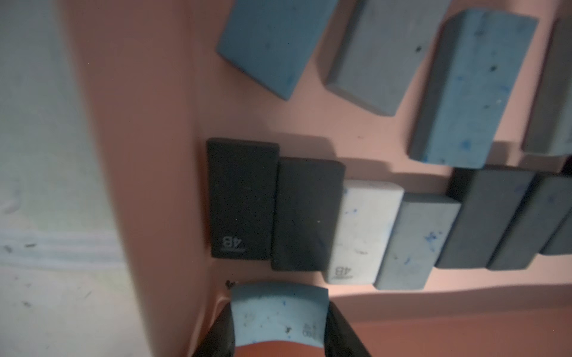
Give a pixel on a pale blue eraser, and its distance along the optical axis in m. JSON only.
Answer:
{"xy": [278, 305], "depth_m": 0.091}

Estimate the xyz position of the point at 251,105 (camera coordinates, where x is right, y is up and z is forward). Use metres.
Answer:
(-0.010, 0.028, 0.070)

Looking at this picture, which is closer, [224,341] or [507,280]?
[224,341]

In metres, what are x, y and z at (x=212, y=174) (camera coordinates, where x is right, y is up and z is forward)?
(-0.024, 0.006, 0.070)

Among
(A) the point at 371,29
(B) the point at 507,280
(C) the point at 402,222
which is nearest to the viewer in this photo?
(A) the point at 371,29

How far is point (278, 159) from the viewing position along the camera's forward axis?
0.070 metres

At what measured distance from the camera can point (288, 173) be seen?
0.232ft

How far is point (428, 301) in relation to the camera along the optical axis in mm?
115

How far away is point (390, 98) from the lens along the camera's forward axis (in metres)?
0.065

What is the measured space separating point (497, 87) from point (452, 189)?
3.6 cm

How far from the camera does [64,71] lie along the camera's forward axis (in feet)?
0.205

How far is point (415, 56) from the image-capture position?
0.201 ft

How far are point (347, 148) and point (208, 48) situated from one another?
2.25 inches

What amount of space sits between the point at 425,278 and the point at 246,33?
115 millimetres

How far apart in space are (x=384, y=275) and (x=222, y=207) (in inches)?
2.93

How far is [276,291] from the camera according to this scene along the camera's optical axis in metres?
0.092

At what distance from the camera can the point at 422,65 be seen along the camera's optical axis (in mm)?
69

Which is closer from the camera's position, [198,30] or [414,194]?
[198,30]
